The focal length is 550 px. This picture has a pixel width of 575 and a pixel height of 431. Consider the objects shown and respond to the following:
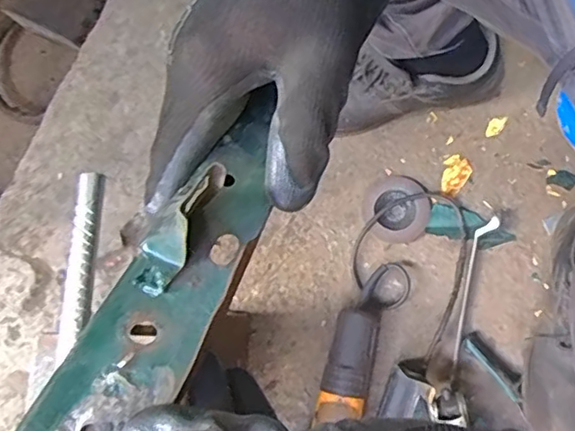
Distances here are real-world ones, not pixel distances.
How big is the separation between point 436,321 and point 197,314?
52.8 centimetres

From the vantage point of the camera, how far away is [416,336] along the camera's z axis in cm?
70.6

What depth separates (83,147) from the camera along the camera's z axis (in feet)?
2.715

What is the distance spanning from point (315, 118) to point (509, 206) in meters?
0.547

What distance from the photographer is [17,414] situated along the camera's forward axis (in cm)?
79.0

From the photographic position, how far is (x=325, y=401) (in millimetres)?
666

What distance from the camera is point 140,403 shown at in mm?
224

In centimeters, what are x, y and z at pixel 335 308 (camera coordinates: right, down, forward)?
(6.7, 12.4, 74.2)

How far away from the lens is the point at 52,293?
2.642ft

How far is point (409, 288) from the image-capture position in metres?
0.722

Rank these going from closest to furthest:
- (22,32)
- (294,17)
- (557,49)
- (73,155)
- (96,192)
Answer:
1. (294,17)
2. (557,49)
3. (96,192)
4. (73,155)
5. (22,32)

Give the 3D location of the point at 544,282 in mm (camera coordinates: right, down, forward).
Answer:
(339, 89, 682)

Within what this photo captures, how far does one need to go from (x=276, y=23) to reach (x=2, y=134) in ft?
2.860

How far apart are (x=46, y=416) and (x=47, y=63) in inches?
34.75

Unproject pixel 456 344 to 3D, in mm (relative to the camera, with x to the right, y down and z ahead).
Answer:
(219, 168, 687)

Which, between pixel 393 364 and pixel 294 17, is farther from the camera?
pixel 393 364

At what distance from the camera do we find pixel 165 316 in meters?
0.239

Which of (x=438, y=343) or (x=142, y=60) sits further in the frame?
(x=142, y=60)

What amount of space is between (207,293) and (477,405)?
55.8 cm

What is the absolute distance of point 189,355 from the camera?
23.1 centimetres

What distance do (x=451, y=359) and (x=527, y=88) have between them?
393 mm

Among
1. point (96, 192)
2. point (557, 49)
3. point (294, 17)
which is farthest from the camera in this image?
point (96, 192)

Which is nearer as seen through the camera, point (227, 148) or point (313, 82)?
point (313, 82)
